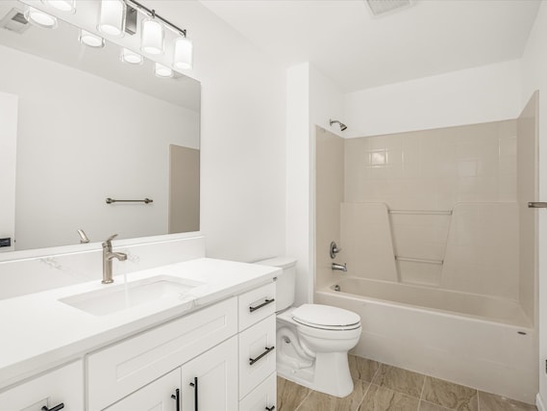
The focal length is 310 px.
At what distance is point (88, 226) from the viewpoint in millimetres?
1283

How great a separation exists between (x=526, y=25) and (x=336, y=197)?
6.12 feet

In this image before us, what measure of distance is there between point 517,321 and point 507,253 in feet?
2.14

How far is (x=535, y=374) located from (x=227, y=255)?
2002 mm

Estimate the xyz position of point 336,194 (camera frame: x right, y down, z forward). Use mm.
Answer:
(644, -108, 3209)

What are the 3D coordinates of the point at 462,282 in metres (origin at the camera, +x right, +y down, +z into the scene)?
(1.64, 0.67, 2.77)

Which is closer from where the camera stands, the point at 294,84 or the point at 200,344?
the point at 200,344

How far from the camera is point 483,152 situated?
9.17 feet

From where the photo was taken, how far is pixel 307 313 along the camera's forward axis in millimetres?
2131

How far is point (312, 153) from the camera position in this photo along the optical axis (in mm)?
2701

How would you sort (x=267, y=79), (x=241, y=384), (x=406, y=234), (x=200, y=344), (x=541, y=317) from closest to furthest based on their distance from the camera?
1. (x=200, y=344)
2. (x=241, y=384)
3. (x=541, y=317)
4. (x=267, y=79)
5. (x=406, y=234)

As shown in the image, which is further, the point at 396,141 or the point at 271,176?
the point at 396,141

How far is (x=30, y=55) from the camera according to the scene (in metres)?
1.11

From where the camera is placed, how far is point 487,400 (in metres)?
1.97

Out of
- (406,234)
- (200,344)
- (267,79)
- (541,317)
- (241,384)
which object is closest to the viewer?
(200,344)

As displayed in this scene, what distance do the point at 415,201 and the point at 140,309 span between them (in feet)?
9.20

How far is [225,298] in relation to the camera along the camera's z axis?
117 cm

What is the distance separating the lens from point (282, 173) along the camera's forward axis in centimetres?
270

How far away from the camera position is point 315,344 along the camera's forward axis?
6.57 feet

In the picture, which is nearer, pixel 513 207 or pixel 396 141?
pixel 513 207

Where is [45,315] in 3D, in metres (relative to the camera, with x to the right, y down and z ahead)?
(-0.64, 0.31, 0.86)

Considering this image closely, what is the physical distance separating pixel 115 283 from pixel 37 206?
0.41 m

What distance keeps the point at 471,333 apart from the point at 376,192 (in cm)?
152
